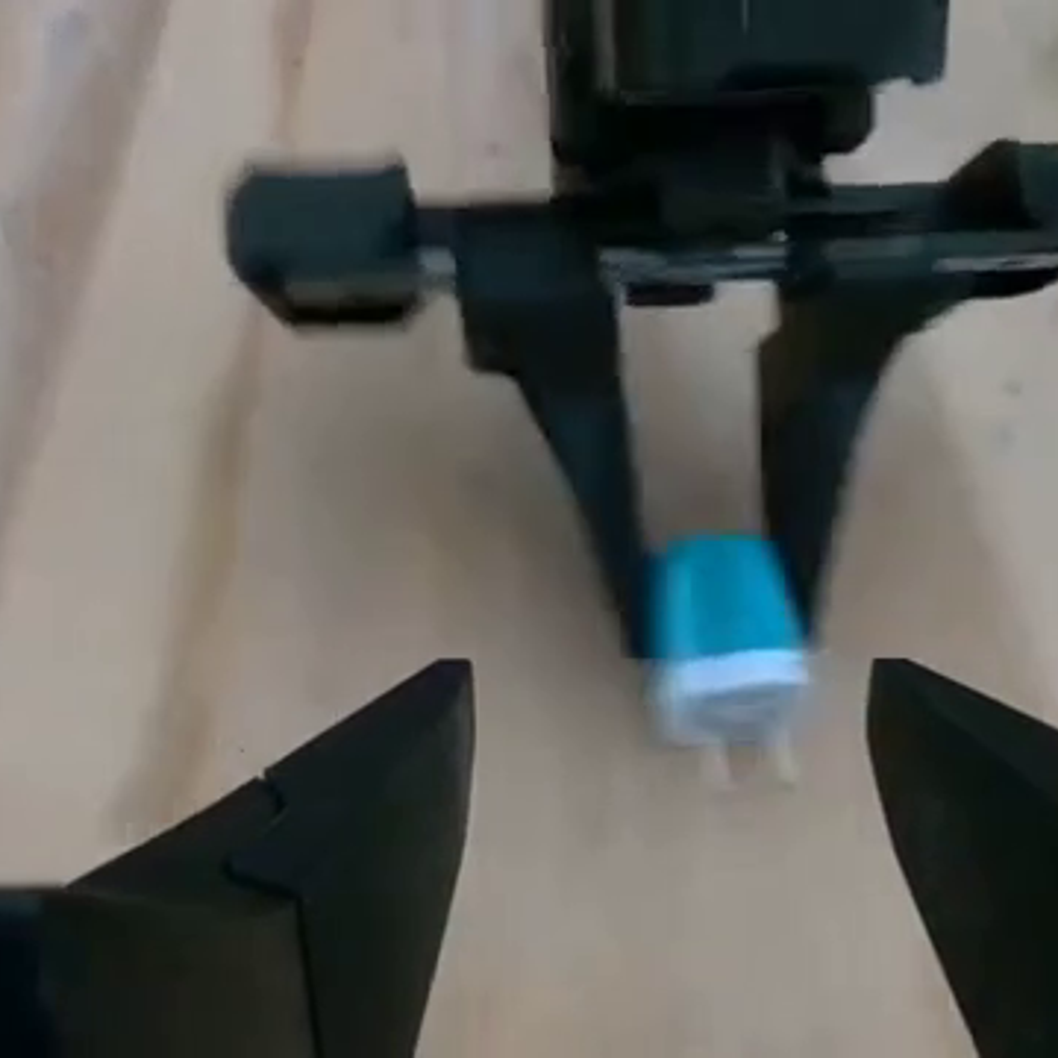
Question: need width of the small blue plug-type block at (727, 627)
Answer: Around 29 mm

Question: What is the longest dimension of the small blue plug-type block at (727, 627)?
Answer: Around 43 mm

Question: What depth does the camera see the small blue plug-type block at (727, 627) at?
Answer: Around 182 mm

